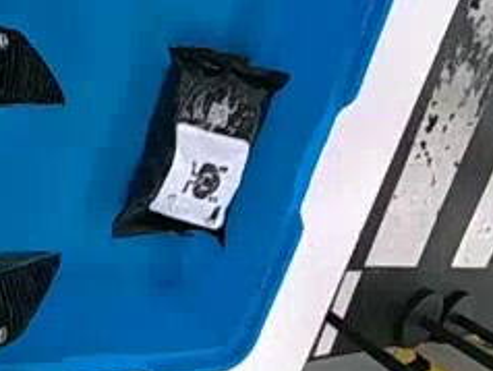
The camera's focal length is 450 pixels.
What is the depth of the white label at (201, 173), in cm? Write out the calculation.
Physical size ≈ 6.0 cm
Opposite edges: (186, 220), (215, 133)
Size in the image = √((215 − 186)² + (220 − 133)²) = 92 px
Distance = focal length × physical size ÷ size in the image = 450 × 6.0 ÷ 92 = 29.3 cm
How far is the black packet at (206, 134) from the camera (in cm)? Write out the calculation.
Physical size ≈ 12.1 cm
Opposite edges: (174, 232), (232, 55)
Size in the image = √((232 − 174)² + (232 − 55)²) = 186 px
Distance = focal length × physical size ÷ size in the image = 450 × 12.1 ÷ 186 = 29.3 cm
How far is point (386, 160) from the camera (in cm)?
45.8
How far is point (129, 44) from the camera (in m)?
0.271
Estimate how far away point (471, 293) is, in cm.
252.9
